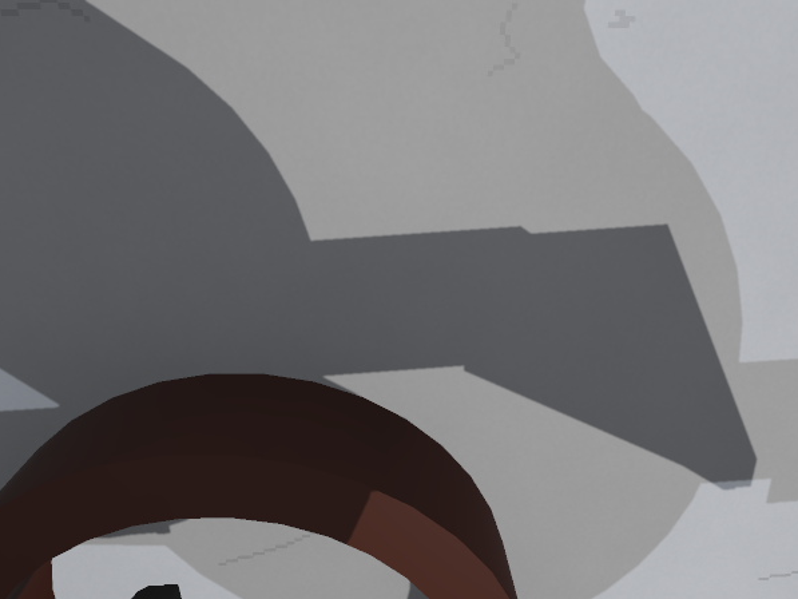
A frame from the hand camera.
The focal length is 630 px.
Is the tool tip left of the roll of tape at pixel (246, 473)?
No.

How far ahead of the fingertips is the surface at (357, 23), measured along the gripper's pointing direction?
1.4 centimeters.

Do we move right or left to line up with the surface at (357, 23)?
Left.

